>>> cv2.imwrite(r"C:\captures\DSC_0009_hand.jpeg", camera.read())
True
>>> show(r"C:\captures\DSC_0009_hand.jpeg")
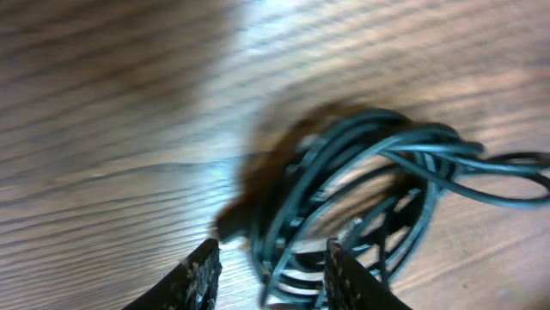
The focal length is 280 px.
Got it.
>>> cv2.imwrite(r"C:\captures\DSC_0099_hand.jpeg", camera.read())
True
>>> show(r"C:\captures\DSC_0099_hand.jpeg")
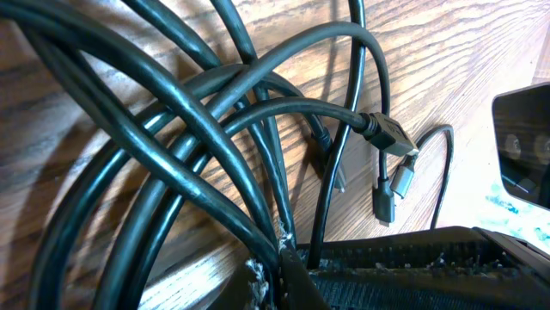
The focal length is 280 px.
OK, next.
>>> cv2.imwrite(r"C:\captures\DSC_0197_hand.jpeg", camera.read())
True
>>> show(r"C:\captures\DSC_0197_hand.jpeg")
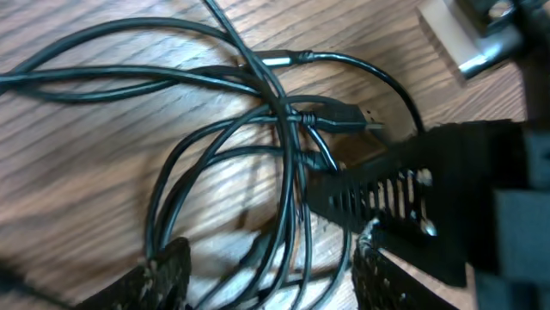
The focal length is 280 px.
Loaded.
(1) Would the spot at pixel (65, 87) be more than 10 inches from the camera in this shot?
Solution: No.
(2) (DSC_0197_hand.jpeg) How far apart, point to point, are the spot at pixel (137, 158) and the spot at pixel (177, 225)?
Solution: The estimated distance from the spot at pixel (177, 225) to the spot at pixel (137, 158) is 1.6 inches.
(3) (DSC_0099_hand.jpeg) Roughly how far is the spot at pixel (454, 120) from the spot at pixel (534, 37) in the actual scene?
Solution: The Euclidean distance from the spot at pixel (454, 120) to the spot at pixel (534, 37) measures 13.8 inches.
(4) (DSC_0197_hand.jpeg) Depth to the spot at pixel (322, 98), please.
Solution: The estimated depth of the spot at pixel (322, 98) from the camera is 6.5 inches.
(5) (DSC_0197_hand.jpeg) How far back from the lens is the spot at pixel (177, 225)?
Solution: The camera depth at the spot at pixel (177, 225) is 5.9 inches.
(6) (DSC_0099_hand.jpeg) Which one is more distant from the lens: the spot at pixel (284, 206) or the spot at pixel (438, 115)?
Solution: Between the spot at pixel (284, 206) and the spot at pixel (438, 115), the one lying at greater depth is the spot at pixel (438, 115).
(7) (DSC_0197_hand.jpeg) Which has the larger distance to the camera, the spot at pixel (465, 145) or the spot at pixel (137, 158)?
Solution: Between the spot at pixel (465, 145) and the spot at pixel (137, 158), the greater distance from the camera belongs to the spot at pixel (137, 158).
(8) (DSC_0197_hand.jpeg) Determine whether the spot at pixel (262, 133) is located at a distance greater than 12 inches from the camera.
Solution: No.
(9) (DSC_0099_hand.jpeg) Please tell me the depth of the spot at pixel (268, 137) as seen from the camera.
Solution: The estimated depth of the spot at pixel (268, 137) from the camera is 3.5 inches.
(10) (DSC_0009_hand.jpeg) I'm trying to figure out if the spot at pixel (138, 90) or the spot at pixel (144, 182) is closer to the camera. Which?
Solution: Weighing the spot at pixel (138, 90) against the spot at pixel (144, 182) for camera distance, the nearer is the spot at pixel (138, 90).
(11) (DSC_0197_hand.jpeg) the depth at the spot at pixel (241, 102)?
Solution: From where the picture was taken, the spot at pixel (241, 102) is about 6.1 inches away.
